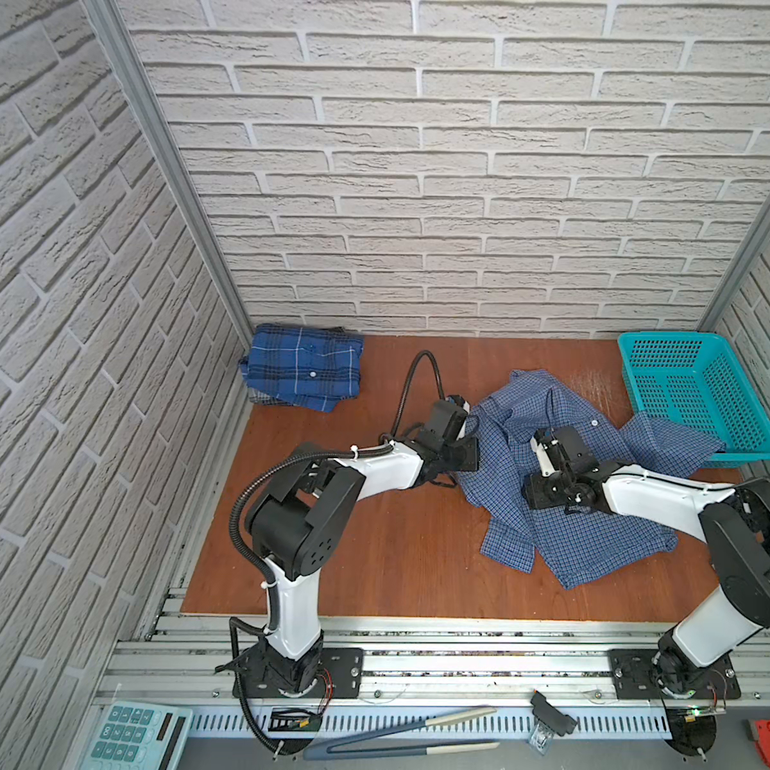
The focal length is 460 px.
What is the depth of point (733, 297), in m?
1.12
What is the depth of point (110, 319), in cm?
74.6
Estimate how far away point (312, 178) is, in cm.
93.8
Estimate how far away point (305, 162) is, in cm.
91.5
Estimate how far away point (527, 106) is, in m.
0.84
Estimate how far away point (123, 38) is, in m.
0.74
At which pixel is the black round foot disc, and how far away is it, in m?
(691, 733), 0.718 m
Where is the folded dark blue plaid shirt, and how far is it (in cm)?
(279, 364), 105.3 cm
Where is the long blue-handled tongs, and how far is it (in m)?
(324, 752), 0.677 m
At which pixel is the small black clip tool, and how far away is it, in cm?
(563, 724), 69.7 cm
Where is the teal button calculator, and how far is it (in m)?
(127, 736), 0.677 m
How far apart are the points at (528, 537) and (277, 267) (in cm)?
83.1
